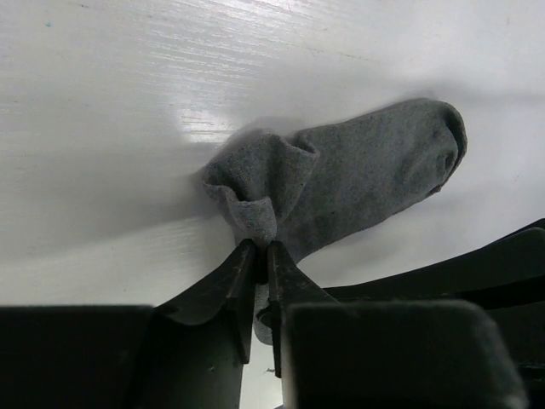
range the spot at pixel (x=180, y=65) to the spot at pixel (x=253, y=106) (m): 0.03
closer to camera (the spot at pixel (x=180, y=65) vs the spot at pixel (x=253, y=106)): spot at pixel (x=180, y=65)
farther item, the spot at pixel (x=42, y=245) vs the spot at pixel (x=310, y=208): spot at pixel (x=310, y=208)
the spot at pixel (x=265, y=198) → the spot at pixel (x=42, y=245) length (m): 0.09
